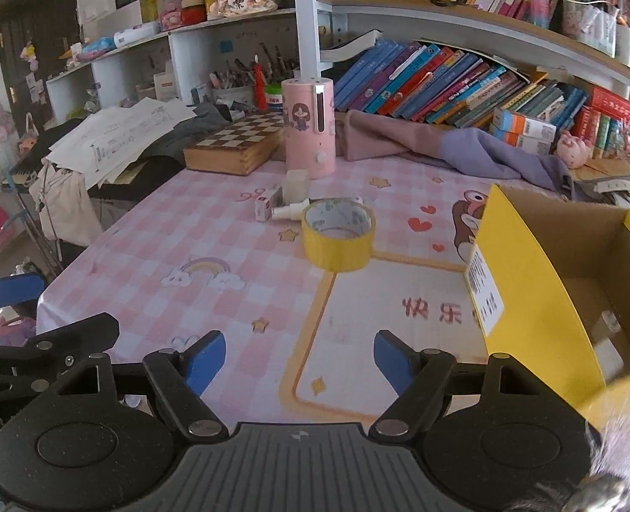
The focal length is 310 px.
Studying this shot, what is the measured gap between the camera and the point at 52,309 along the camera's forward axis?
1.009ft

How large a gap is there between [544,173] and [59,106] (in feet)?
5.74

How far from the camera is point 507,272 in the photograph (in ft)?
0.79

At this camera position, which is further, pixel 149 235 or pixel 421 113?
pixel 421 113

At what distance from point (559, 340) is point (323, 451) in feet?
0.64

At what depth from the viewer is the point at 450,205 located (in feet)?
1.52

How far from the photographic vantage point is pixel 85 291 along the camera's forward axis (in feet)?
1.09

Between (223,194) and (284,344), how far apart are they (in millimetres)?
307

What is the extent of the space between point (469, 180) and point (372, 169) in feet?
0.61

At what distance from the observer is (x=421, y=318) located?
0.30 meters

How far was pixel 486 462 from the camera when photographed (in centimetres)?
4.3

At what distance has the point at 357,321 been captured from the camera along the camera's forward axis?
301 millimetres

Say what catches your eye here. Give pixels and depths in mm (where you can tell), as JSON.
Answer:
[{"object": "white spray bottle", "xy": [289, 211], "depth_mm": 413}, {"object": "small white box", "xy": [263, 206], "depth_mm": 420}, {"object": "tape roll", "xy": [337, 234]}]

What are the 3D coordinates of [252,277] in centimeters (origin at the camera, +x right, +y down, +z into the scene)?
(-7.0, 2.4, 35.1)

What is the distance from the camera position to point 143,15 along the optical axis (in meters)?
0.79

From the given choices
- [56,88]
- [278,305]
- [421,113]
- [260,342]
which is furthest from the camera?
[56,88]

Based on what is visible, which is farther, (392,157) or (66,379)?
(392,157)

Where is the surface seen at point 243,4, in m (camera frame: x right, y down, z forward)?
(-0.146, -0.553, 0.520)
